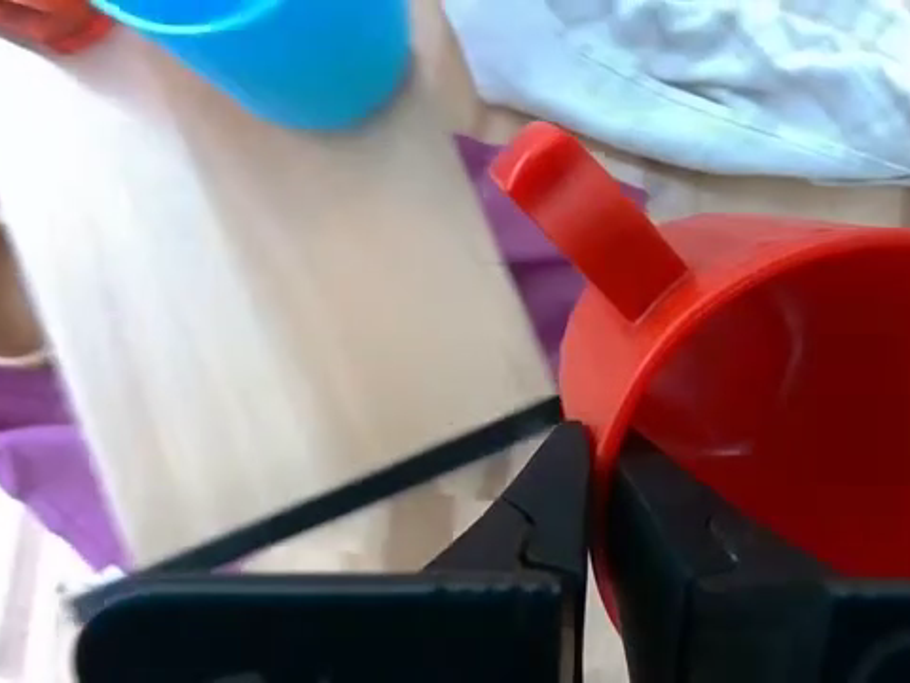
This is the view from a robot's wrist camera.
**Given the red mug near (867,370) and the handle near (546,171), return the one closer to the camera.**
The handle is closer to the camera.

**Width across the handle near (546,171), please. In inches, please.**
Something like 0.5 in.

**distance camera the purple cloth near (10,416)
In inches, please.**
About 16.0 in from the camera.

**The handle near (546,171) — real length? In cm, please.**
It comes to about 3.2 cm.

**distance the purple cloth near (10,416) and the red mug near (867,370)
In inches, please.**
It comes to 20.1 in.

